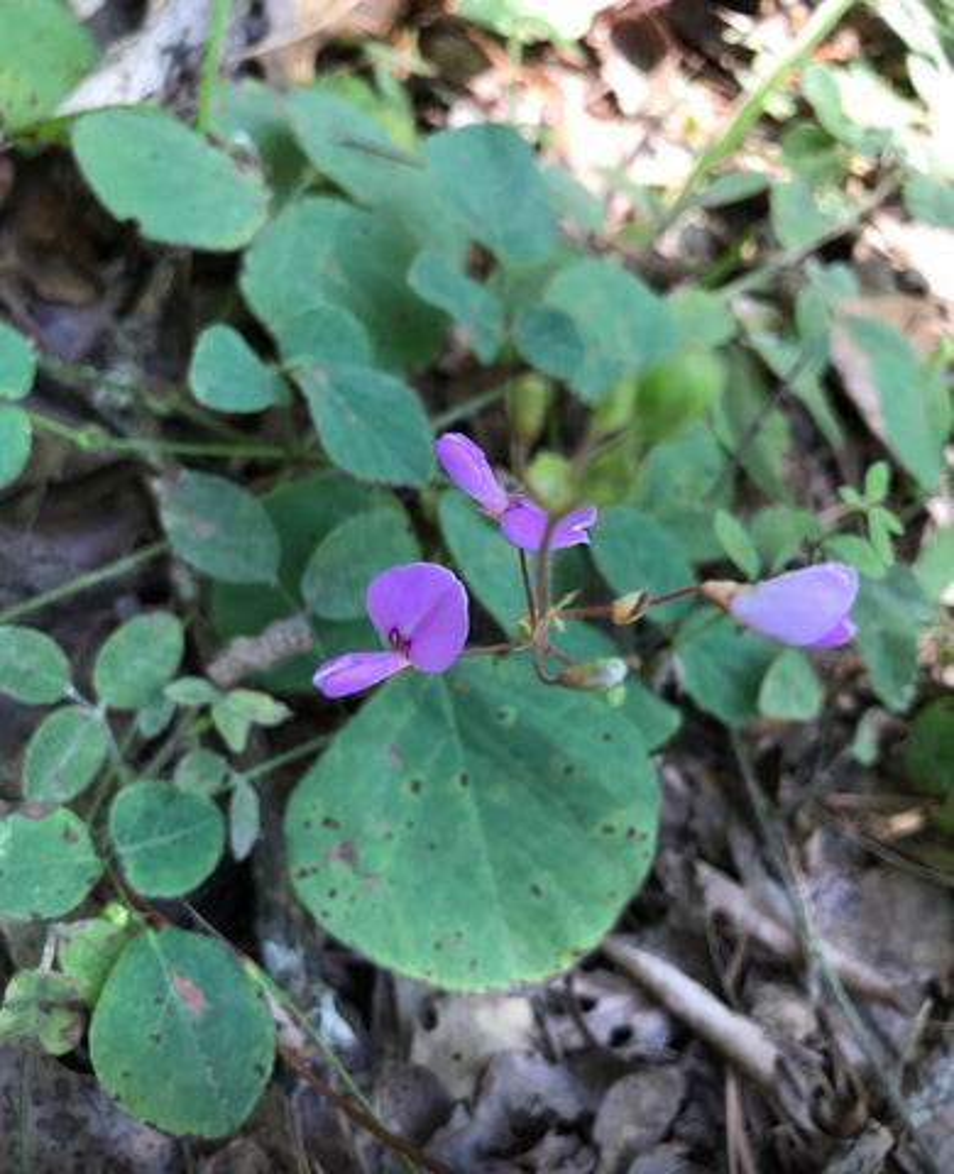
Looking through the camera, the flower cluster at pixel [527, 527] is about 0.183 metres away.
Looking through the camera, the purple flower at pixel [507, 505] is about 0.187 metres away.
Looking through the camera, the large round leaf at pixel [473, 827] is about 0.232 metres away.
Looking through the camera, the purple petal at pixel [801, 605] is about 0.176 metres away.
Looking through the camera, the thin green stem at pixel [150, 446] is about 0.246 metres away.
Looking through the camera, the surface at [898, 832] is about 0.275 metres away.
